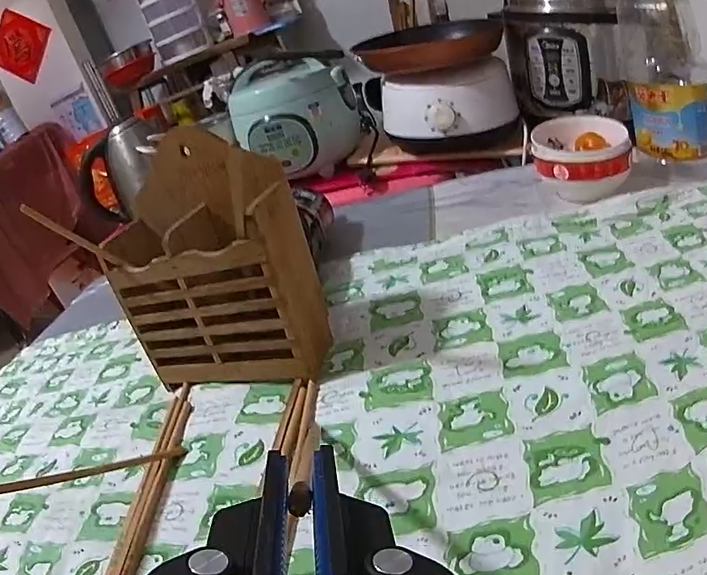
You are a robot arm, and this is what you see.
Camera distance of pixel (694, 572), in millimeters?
Approx. 151 millimeters.

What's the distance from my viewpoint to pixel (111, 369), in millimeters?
Approx. 452 millimeters.

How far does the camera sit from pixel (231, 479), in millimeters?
Approx. 284 millimeters.

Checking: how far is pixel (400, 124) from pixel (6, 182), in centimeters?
Approx. 152.7 centimeters.

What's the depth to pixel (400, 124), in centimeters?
Approx. 74.1 centimeters.

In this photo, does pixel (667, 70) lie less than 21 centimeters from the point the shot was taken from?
No.

